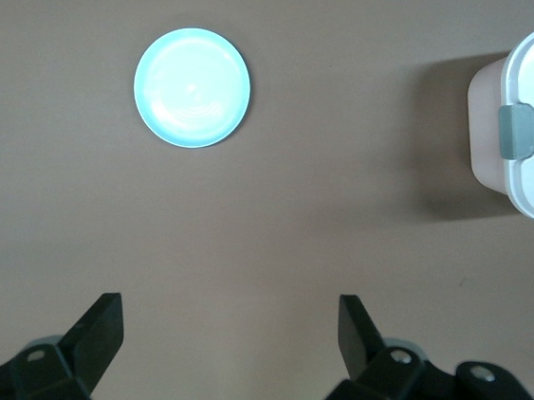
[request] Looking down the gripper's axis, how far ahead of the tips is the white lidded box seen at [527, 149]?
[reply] ~0.274 m.
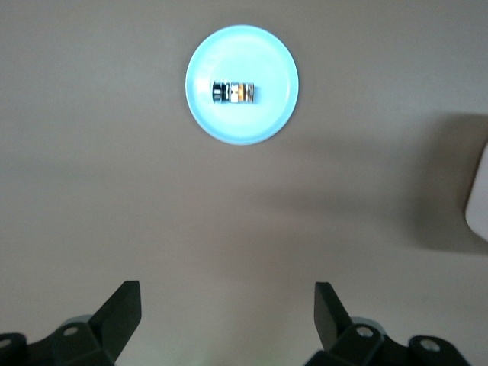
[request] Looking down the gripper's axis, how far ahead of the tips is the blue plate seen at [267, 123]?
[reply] ~0.357 m.
